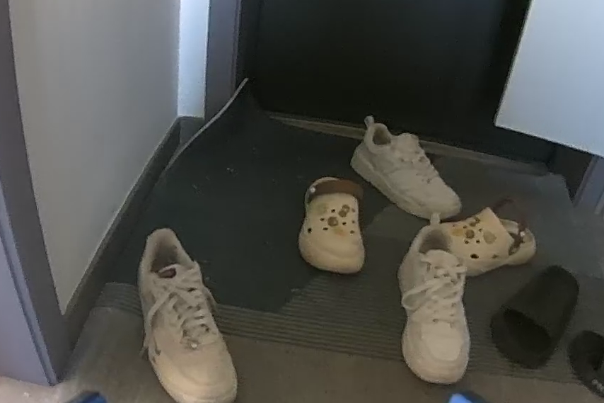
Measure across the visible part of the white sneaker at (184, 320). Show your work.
True size: about 9.9 cm
Opposite edges: (144, 333), (211, 312)
Apparent size = sqrt((211 - 144)^2 + (333 - 312)^2) = 70 px
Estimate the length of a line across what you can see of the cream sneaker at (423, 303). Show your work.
True size: about 9.3 cm
Opposite edges: (402, 305), (462, 302)
Apparent size = sqrt((462 - 402)^2 + (305 - 302)^2) = 60 px
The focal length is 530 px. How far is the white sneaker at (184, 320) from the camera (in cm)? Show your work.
Depth = focal length * true size / apparent size = 530 * 9.9 / 70 = 75.0 cm
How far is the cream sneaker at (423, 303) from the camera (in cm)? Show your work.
Depth = focal length * true size / apparent size = 530 * 9.3 / 60 = 82.2 cm
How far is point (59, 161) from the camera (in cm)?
60.8
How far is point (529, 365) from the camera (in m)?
0.80
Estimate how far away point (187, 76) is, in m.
1.10
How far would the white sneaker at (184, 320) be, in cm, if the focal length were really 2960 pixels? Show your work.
Depth = focal length * true size / apparent size = 2960 * 9.9 / 70 = 418.6 cm
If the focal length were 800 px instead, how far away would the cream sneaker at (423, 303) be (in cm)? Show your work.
Depth = focal length * true size / apparent size = 800 * 9.3 / 60 = 124.0 cm
